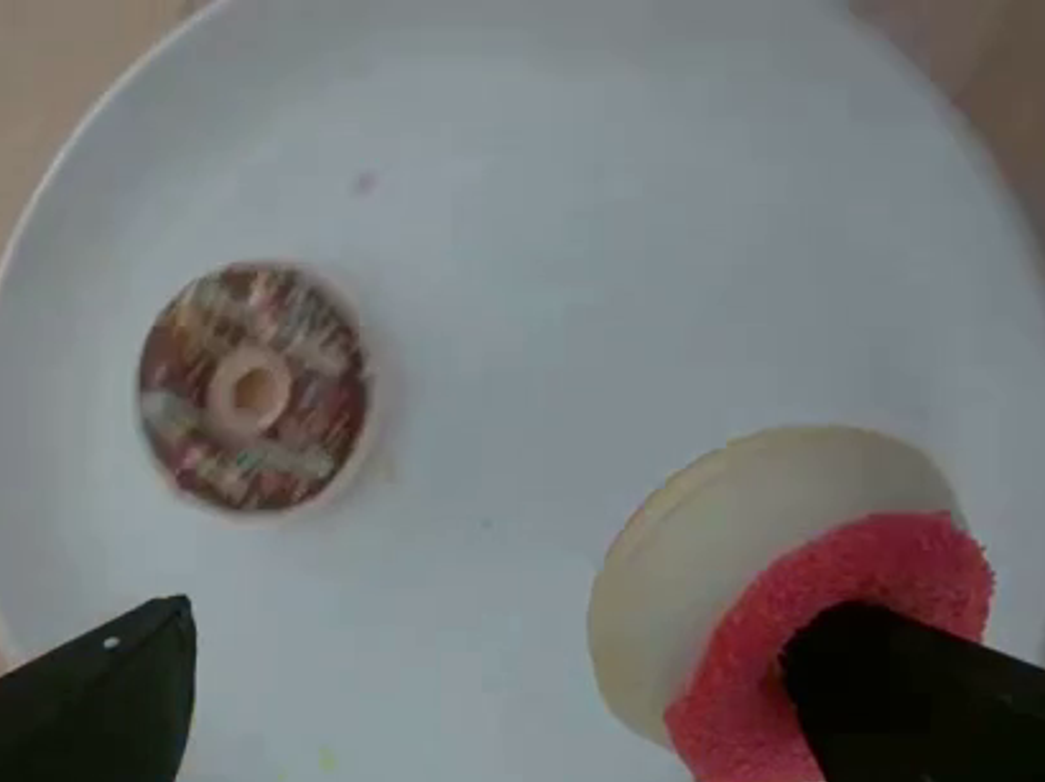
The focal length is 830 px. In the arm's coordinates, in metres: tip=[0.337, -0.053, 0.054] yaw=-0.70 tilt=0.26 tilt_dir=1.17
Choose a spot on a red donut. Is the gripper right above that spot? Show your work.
Red donut: pixel (796, 612)
Going straight down, the gripper lands at: (481, 532)
Offset right in the image ≈ 0.034 m
Offset up in the image ≈ 0.004 m
Image right, in the arm's axes = (cos(yaw), sin(yaw)) = (cos(-0.70), sin(-0.70)) = (0.765, -0.644)
Image up, in the arm's axes = (-sin(yaw), cos(yaw)) = (0.644, 0.765)
Move = offset right × image right + offset up × image up = 0.034 × (0.765, -0.644) + 0.004 × (0.644, 0.765) = (0.029, -0.019) m
Goal = tip + move = (0.337, -0.053) + (0.029, -0.019) = (0.366, -0.072) m
Length of the move = √(0.029² + (-0.019)²) = 0.035 m
Lined up (within 0.02 m)? 0.035 ≥ 0.02, so no
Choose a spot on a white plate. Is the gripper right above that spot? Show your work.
White plate: pixel (607, 207)
Going straight down, the gripper lands at: (481, 532)
Offset right in the image ≈ 0.024 m
Offset up in the image ≈ 0.063 m
Image right, in the arm's axes = (cos(yaw), sin(yaw)) = (cos(-0.70), sin(-0.70)) = (0.765, -0.644)
Image up, in the arm's axes = (-sin(yaw), cos(yaw)) = (0.644, 0.765)
Move = offset right × image right + offset up × image up = 0.024 × (0.765, -0.644) + 0.063 × (0.644, 0.765) = (0.059, 0.033) m
Goal = tip + move = (0.337, -0.053) + (0.059, 0.033) = (0.396, -0.020) m
Length of the move = √(0.059² + 0.033²) = 0.068 m
Lined up (within 0.02 m)? 0.068 ≥ 0.02, so no
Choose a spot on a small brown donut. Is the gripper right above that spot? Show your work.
Small brown donut: pixel (253, 385)
Going straight down, the gripper lands at: (481, 532)
Offset right in the image ≈ -0.042 m
Offset up in the image ≈ 0.030 m
Image right, in the arm's axes = (cos(yaw), sin(yaw)) = (cos(-0.70), sin(-0.70)) = (0.765, -0.644)
Image up, in the arm's axes = (-sin(yaw), cos(yaw)) = (0.644, 0.765)
Move = offset right × image right + offset up × image up = -0.042 × (0.765, -0.644) + 0.030 × (0.644, 0.765) = (-0.013, 0.050) m
Goal = tip + move = (0.337, -0.053) + (-0.013, 0.050) = (0.324, -0.003) m
Length of the move = √((-0.013)² + 0.050²) = 0.052 m
Lined up (within 0.02 m)? 0.052 ≥ 0.02, so no
